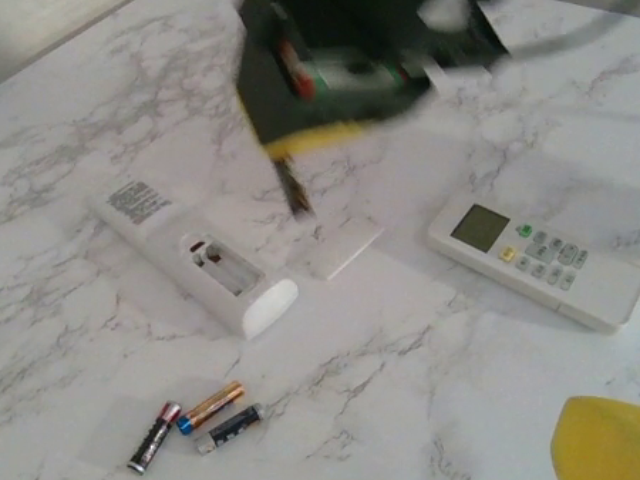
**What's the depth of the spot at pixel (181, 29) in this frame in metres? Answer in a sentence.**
The camera's distance to the spot at pixel (181, 29) comes out to 0.611 meters.

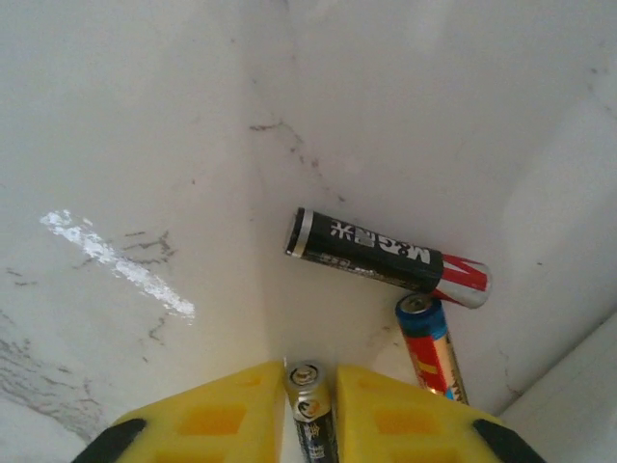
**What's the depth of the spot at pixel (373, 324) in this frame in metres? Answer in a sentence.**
The camera's distance to the spot at pixel (373, 324) comes out to 0.089 meters.

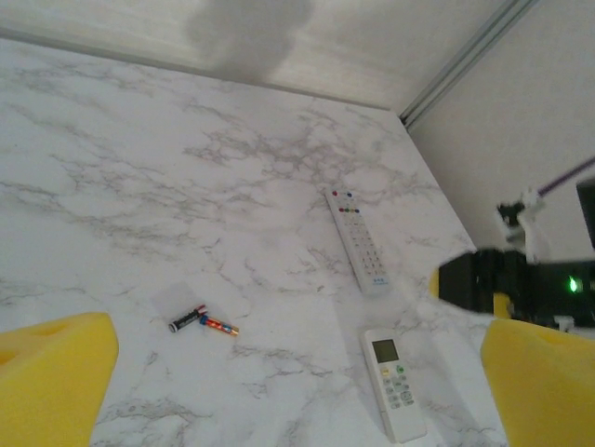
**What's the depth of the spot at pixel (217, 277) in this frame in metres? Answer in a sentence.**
The camera's distance to the spot at pixel (217, 277) comes out to 0.422 meters.

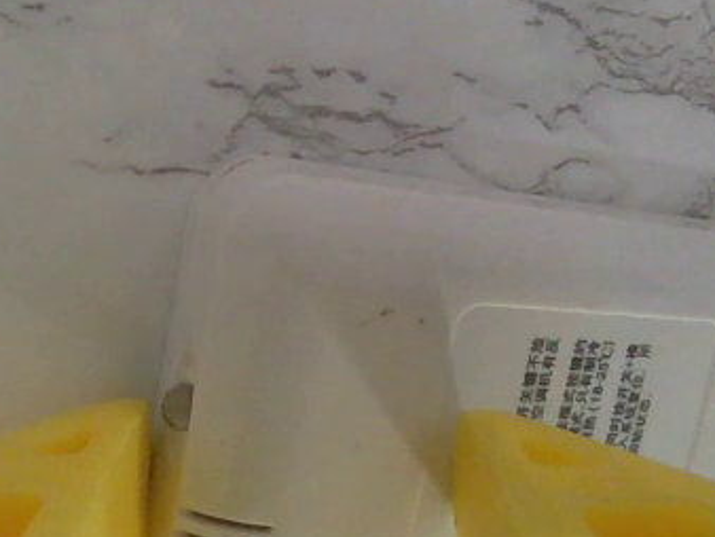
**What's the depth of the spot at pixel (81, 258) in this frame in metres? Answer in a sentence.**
The camera's distance to the spot at pixel (81, 258) comes out to 0.086 meters.

